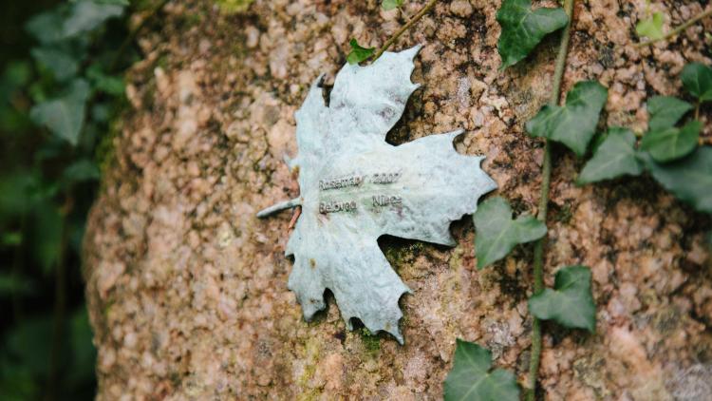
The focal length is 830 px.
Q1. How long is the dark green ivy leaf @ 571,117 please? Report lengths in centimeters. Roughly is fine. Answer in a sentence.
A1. Measured along its longest side, the dark green ivy leaf @ 571,117 is about 4 cm.

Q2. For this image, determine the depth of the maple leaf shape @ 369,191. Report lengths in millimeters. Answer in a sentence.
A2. The distance between the lens and the maple leaf shape @ 369,191 is 436 mm.

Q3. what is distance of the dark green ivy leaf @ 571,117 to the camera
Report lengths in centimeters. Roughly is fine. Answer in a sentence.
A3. The distance between the lens and the dark green ivy leaf @ 571,117 is 40 cm.

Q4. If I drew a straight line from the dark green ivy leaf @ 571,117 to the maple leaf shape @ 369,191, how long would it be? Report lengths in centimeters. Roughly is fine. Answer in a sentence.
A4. The maple leaf shape @ 369,191 lies at a distance from the dark green ivy leaf @ 571,117 of about 11 cm.

